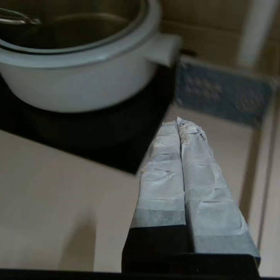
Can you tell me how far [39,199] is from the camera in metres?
0.365

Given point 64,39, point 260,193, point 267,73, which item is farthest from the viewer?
point 64,39

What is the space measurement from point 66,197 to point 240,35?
20.17 inches

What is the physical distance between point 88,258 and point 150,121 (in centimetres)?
23.1

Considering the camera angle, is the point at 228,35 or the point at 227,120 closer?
the point at 227,120

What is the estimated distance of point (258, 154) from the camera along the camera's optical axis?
36.5cm

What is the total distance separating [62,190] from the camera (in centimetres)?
37.0

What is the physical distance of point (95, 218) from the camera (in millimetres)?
339

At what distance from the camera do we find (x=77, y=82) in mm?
406

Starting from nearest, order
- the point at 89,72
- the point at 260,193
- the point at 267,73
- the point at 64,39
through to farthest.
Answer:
1. the point at 260,193
2. the point at 89,72
3. the point at 267,73
4. the point at 64,39

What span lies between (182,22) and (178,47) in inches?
8.16

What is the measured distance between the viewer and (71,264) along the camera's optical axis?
30.4 cm

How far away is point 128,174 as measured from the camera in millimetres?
372

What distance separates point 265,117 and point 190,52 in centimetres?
23.0

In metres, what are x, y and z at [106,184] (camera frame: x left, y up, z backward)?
(0.048, -0.065, -0.369)

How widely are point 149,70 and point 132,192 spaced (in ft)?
0.775

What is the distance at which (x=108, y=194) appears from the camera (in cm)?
35.9

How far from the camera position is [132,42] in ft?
1.303

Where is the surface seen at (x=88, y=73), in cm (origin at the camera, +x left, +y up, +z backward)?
(8.1, 10.4, -39.6)

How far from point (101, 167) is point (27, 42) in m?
0.343

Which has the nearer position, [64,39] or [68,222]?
[68,222]

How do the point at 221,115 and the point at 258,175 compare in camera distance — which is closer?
the point at 258,175

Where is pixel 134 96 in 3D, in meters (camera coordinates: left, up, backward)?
(0.009, 0.082, -0.473)
